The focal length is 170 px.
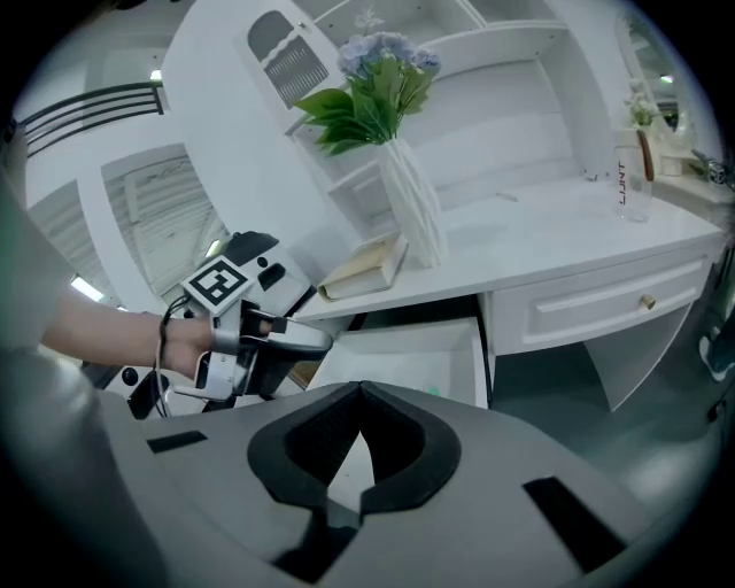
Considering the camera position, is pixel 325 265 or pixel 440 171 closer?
pixel 440 171

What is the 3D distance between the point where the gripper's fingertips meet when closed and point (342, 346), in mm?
372

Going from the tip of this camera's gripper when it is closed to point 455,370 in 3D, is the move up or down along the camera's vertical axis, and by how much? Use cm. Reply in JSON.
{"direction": "down", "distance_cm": 10.0}

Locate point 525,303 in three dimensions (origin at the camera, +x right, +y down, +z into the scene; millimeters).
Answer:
(226, 12, 194)

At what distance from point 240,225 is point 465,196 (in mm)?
1477

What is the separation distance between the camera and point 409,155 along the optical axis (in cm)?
21.0

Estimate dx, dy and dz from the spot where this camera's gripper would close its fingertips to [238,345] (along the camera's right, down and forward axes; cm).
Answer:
(-11.9, -0.3, 4.0)

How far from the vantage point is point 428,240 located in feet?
0.858

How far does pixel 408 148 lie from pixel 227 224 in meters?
1.583

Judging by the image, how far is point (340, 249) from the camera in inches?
37.92

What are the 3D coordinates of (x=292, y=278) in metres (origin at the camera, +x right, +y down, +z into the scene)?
(-0.377, -0.086, 0.854)

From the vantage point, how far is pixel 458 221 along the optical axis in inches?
17.72

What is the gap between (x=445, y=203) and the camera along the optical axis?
636 mm

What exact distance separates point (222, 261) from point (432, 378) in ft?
1.336

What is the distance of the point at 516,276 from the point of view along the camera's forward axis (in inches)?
7.01

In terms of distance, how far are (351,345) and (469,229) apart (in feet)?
1.390

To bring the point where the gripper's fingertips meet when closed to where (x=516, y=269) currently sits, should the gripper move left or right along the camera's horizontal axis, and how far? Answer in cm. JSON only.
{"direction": "right", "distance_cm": 20.4}

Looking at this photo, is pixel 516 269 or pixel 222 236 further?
pixel 222 236

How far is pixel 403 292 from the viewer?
10.63 inches

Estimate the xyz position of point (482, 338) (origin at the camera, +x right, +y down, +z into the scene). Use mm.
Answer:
(232, 85, 301)

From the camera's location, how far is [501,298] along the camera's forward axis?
204 mm

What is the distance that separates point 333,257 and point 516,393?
0.993m

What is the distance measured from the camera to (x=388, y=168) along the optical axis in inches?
8.70

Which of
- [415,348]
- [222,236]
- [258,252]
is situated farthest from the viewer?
[222,236]

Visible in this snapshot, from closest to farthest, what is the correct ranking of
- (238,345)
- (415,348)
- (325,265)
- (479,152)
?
(238,345) < (415,348) < (479,152) < (325,265)

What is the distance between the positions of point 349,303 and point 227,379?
0.229 metres

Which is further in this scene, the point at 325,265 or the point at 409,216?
the point at 325,265
